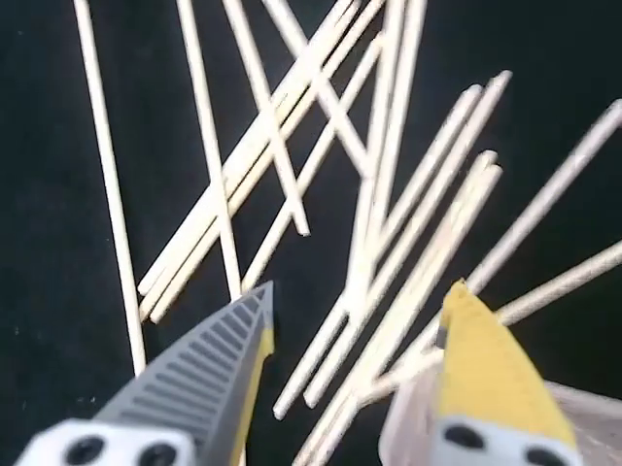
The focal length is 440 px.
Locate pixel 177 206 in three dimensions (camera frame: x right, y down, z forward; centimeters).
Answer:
(-5.9, -1.0, 21.3)

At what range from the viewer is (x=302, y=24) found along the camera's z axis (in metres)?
0.21

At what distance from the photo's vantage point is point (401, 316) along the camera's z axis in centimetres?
22.8

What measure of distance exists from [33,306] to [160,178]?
87 mm

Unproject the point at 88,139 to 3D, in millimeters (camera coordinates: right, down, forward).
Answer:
(-99, -41, 207)

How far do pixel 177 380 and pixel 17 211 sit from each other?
16.3cm

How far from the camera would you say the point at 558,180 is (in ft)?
0.75

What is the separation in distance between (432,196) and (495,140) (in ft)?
0.14

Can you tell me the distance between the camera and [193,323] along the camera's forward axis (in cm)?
21.9

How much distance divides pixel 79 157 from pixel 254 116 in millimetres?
84

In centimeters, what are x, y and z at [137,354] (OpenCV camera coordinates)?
(-8.0, 6.3, 21.8)

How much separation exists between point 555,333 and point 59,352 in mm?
254

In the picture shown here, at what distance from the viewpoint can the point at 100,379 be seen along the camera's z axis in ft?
0.72

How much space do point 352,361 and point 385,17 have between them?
0.17m

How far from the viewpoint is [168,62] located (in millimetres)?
207

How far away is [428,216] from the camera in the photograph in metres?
0.22

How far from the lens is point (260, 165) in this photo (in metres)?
0.21

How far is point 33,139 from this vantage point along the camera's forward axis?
0.674 feet
